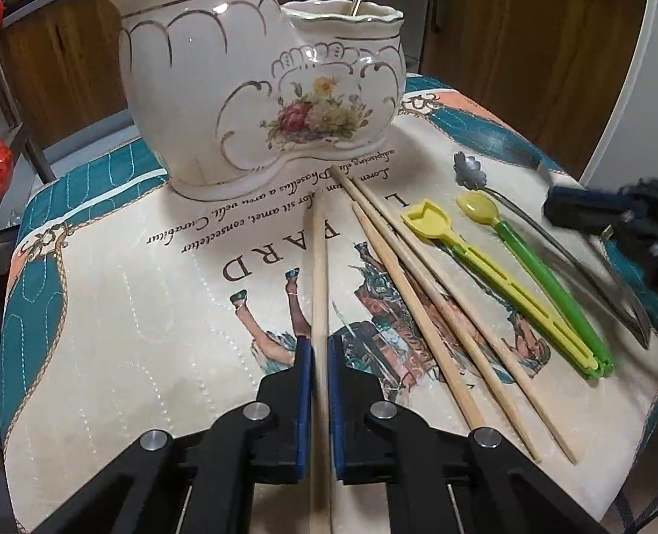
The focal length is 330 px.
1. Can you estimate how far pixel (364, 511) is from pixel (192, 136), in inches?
6.8 in.
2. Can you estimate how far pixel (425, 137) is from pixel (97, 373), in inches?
10.3 in.
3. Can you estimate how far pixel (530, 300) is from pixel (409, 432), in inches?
4.2 in.
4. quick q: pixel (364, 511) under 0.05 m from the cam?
No.
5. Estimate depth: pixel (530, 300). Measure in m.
0.140 m.
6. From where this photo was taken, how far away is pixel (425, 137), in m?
0.237 m.
